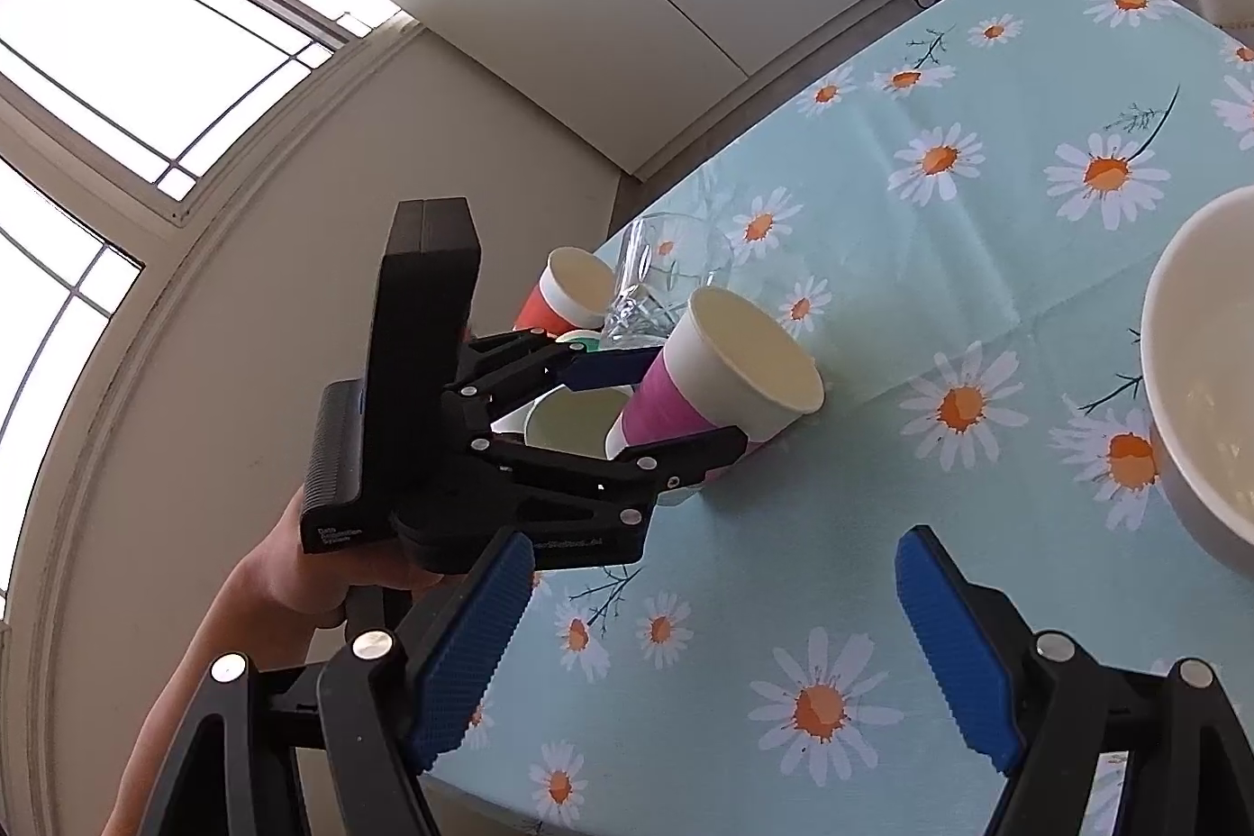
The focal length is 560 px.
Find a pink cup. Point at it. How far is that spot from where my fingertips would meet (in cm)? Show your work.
Where the fingertips would meet: at (712, 546), depth ≈ 12.9 cm
Pink cup: at (727, 366), depth ≈ 22.0 cm
Forward = object depth - fingertip depth = 22.0 - 12.9 = 9.1 cm
Right of the fingertips ≈ 0.7 cm
Down from the fingertips ≈ -4.8 cm
Total distance = √(forward² + right² + down²) = √(9.1² + 0.7² + (-4.8)²) = 10.3 cm
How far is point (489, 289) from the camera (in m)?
1.12
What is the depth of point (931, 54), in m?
0.31
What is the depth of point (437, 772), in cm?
36.0
